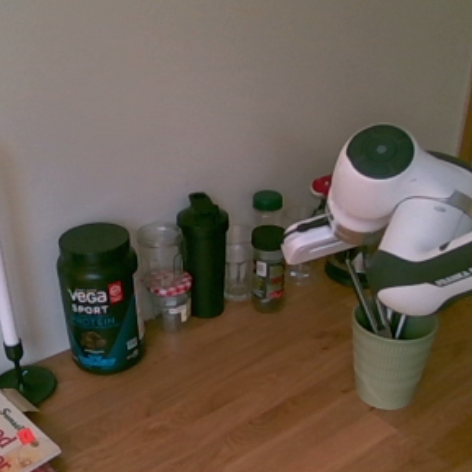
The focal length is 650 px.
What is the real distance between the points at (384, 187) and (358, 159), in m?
0.041
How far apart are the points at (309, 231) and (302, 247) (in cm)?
2.4
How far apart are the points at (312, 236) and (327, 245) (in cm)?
4.1
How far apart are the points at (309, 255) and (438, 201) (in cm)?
22.9
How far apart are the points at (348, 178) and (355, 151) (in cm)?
3.0
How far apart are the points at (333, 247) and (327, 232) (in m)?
0.048
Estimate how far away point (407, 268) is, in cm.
67.6
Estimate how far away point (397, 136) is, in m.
0.693
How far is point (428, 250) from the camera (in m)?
0.681
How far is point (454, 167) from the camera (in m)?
0.714
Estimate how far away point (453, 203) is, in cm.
69.8
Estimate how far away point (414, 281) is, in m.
0.671
